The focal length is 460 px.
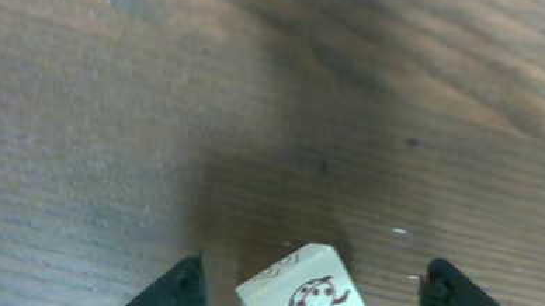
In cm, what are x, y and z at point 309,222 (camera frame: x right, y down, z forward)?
(1.4, 2.5, 16.9)

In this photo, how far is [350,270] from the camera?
169mm

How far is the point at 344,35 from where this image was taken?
0.18 m

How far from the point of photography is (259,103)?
0.570 ft

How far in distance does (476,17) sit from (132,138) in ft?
0.51

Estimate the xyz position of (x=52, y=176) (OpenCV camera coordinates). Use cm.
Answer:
(-7.2, 0.7, 15.8)

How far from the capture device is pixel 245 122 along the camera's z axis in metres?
0.17

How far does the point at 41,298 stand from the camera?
0.15 metres

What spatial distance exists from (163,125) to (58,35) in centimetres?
4.9

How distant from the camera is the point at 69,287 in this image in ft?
0.50

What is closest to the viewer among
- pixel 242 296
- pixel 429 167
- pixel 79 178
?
pixel 242 296

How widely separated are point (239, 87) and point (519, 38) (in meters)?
0.13

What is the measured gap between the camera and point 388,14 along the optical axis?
19.0cm

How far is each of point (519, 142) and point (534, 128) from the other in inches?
0.44

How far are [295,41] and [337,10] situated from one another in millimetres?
24

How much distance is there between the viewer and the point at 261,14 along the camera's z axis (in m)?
0.18

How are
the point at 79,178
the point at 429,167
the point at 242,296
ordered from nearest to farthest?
the point at 242,296, the point at 79,178, the point at 429,167

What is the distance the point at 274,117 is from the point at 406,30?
7.1cm

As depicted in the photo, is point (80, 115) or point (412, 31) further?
point (412, 31)

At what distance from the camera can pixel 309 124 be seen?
17.6cm

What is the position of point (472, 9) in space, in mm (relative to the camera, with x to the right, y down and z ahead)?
(92, -66, 198)

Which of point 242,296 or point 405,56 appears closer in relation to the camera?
point 242,296
